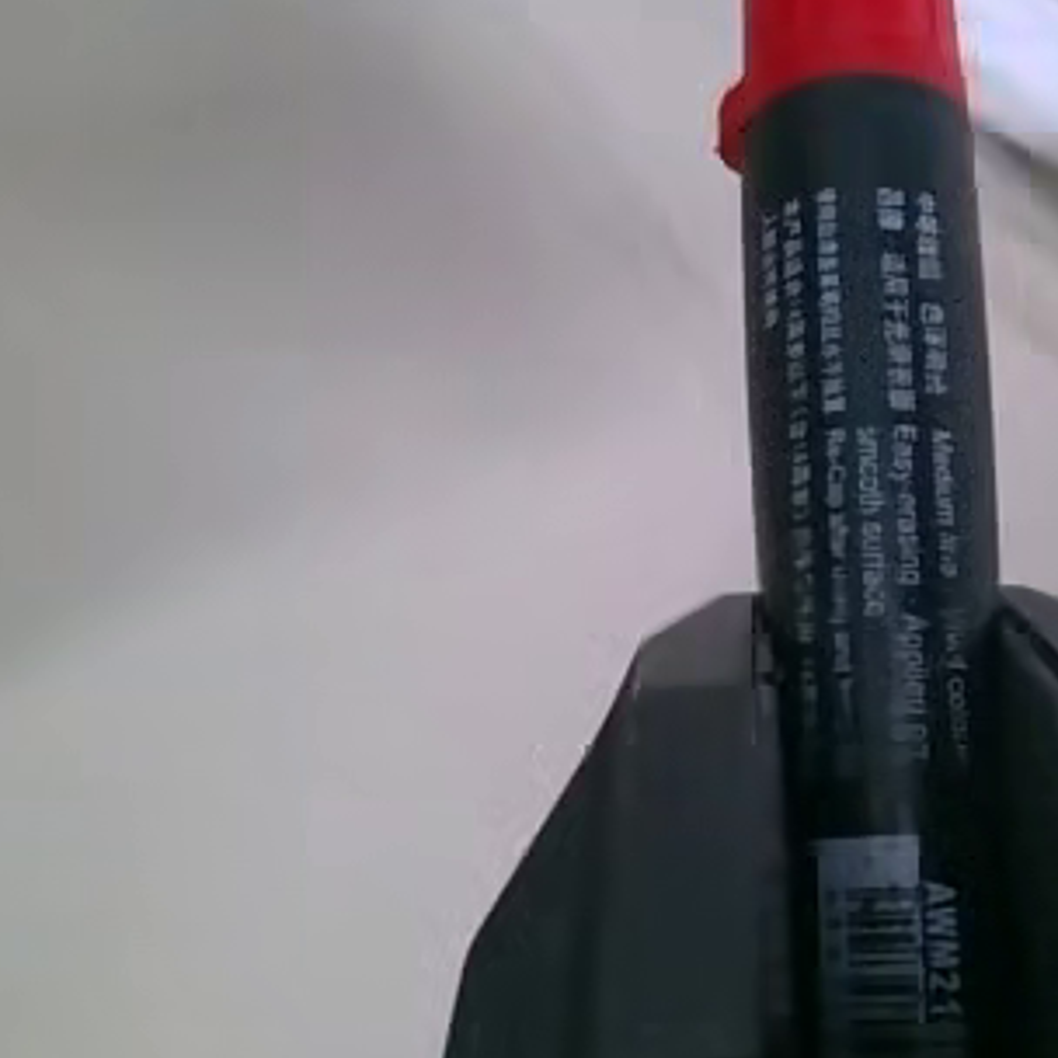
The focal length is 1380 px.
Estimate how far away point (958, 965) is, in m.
0.076
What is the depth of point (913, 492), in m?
0.086
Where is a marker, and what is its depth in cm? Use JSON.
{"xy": [847, 106], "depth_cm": 9.4}
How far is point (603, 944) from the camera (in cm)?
6.1
